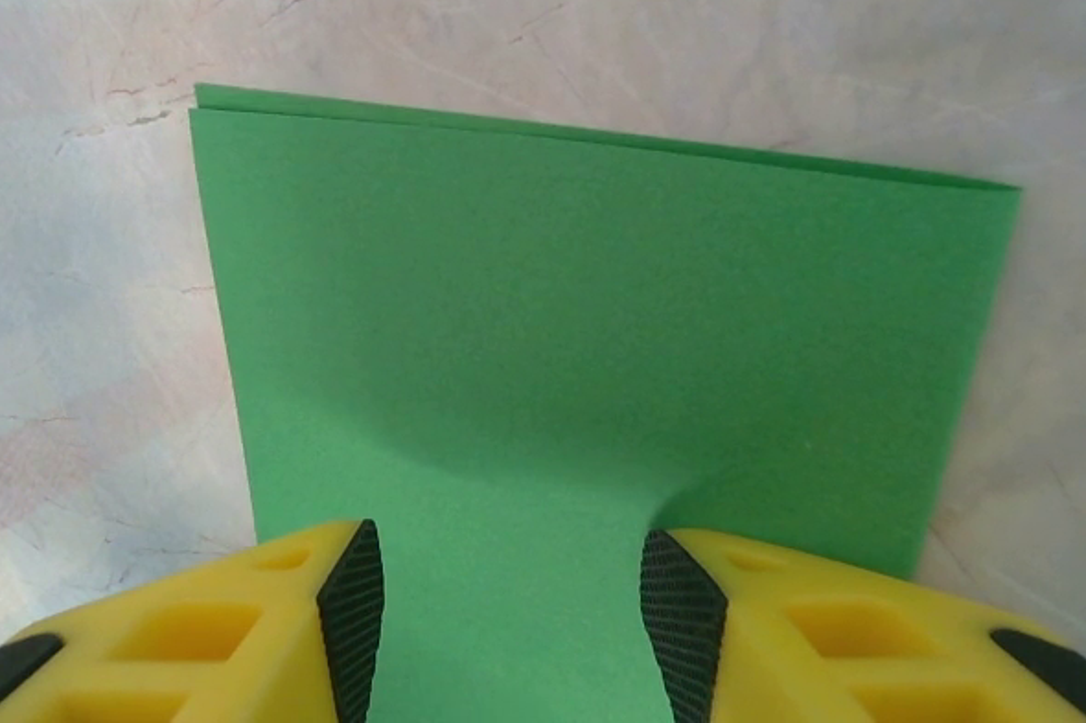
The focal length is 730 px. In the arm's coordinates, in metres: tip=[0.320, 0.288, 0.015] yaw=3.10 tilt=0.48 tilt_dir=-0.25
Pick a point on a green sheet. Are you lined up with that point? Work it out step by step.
Green sheet: at (525, 344)
Going straight down, the gripper lands at: (542, 527)
Gap right in the picture ≈ -0.002 m
Gap up in the picture ≈ 0.027 m
Picture right, in the arm's axes = (cos(yaw), sin(yaw)) = (cos(3.10), sin(3.10)) = (-0.999, 0.042)
Picture up, in the arm's axes = (-sin(yaw), cos(yaw)) = (-0.042, -0.999)
Move = gap right · picture right + gap up · picture up = -0.002 · (-0.999, 0.042) + 0.027 · (-0.042, -0.999) = (0.001, -0.027) m
Goal = tip + move = (0.320, 0.288) + (0.001, -0.027) = (0.321, 0.261) m
Distance to move = √(0.001² + (-0.027)²) = 0.027 m
Lined up (within 0.02 m)? 0.027 ≥ 0.02, so no
